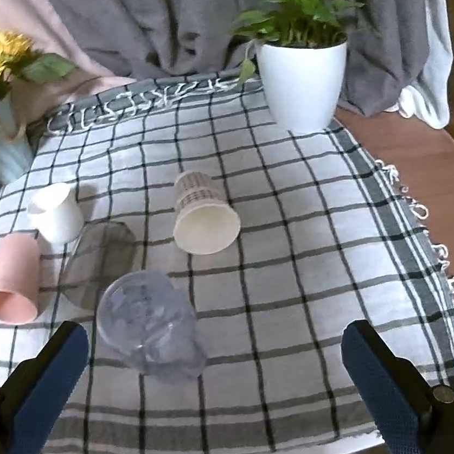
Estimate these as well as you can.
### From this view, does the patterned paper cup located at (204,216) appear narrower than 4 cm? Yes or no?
No.

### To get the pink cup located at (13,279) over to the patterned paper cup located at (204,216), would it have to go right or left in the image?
right

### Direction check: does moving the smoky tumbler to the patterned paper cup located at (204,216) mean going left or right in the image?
right

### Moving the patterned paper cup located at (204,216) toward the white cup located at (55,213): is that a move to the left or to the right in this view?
left

